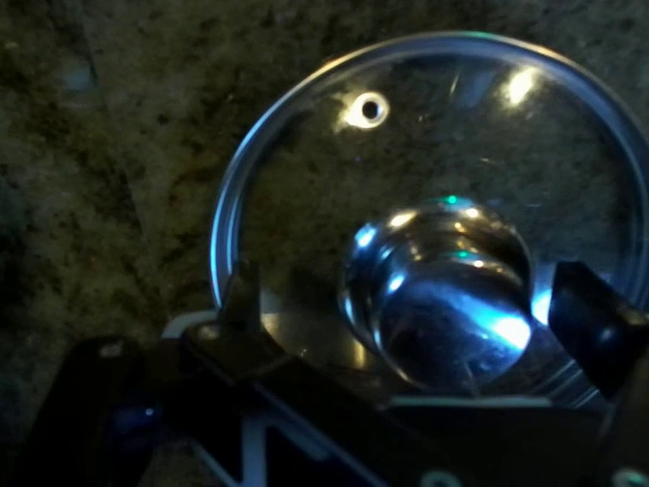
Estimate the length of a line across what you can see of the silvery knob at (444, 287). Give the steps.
Physical size ≈ 5.4 cm
Opposite edges: (384, 358), (502, 221)
Size in the image = √((502 - 384)² + (358 - 221)²) = 181 px
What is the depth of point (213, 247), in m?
0.19
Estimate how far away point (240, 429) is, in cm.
9.7
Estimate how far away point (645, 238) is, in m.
0.18
